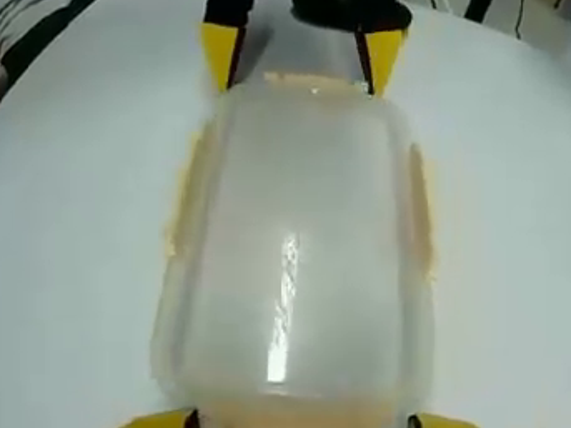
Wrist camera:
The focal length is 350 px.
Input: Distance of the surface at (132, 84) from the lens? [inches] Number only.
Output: 8.6
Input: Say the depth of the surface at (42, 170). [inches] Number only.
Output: 7.0
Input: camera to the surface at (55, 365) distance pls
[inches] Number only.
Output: 4.8
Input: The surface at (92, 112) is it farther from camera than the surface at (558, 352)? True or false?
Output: true
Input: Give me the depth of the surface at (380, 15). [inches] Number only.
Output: 6.3
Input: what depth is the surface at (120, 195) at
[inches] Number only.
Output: 6.6
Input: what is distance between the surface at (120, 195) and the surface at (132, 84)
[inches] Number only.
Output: 3.8
